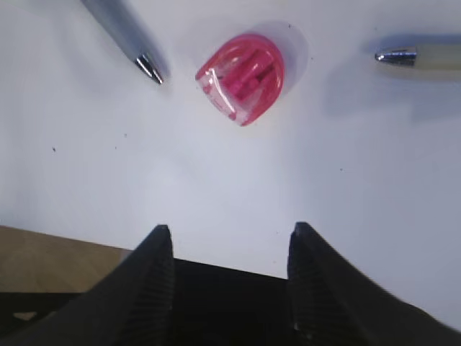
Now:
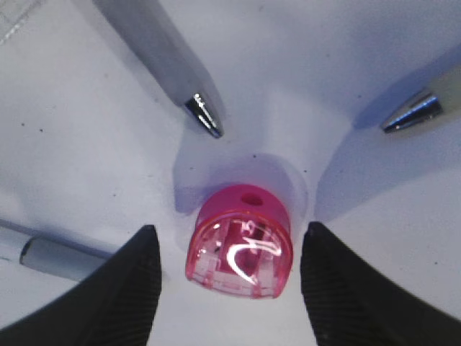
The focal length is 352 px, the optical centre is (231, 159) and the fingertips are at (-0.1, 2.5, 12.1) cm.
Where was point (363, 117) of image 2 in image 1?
[368, 44]
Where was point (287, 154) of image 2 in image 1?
[308, 39]
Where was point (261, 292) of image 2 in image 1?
[236, 117]
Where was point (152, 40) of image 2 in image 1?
out of view
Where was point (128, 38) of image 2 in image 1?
out of view
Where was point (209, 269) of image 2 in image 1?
[211, 83]
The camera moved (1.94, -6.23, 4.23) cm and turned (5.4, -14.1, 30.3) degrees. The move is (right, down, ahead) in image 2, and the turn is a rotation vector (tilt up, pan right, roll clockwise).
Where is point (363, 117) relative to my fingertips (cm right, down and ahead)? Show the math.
Same point in image 1: (368, 44)
Lens distortion: small
Corrected for the turn = (368, 44) rotated by (-5.4, 14.1, -30.3) degrees = (390, -12)
Shift in y = -12 − 117 = -129 px
Pixels from centre = -12 − 159 = -171 px
Depth = (focal length × move down − pixels from centre × move ahead) / shift = (352 × (-6.23) − (-171) × 4.23) / (-129) = (-2192.96 − (-723.33)) / (-129) = -1469.63 / (-129) = 11.4 cm
Right of the camera = (x − centre x) × depth / focal length = (363 − 231) × 11.4 / 352 = 4.3 cm
Down from the camera = (y − centre y) × depth / focal length = (117 − 159) × 11.4 / 352 = -1.4 cm
Offset = (right, down, depth) − fingertips = (4.3, -1.4, 11.4) − (-0.1, 2.5, 12.1) = (4.4, -3.9, -0.7) cm
Between the fingers? no
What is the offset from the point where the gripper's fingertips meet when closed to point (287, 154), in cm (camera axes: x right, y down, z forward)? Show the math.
Same point in image 1: (308, 39)
Lens distortion: small
Corrected for the turn = (308, 39) rotated by (-5.4, 14.1, -30.3) degrees = (330, 22)
Shift in y = 22 − 154 = -132 px
Pixels from centre = 22 − 159 = -137 px
Depth = (focal length × move down − pixels from centre × move ahead) / shift = (352 × (-6.23) − (-137) × 4.23) / (-132) = (-2192.96 − (-579.51)) / (-132) = -1613.45 / (-132) = 12.2 cm
Right of the camera = (x − centre x) × depth / focal length = (287 − 231) × 12.2 / 352 = 1.9 cm
Down from the camera = (y − centre y) × depth / focal length = (154 − 159) × 12.2 / 352 = -0.2 cm
Offset = (right, down, depth) − fingertips = (1.9, -0.2, 12.2) − (-0.1, 2.5, 12.1) = (2.0, -2.7, 0.1) cm
Between the fingers? no
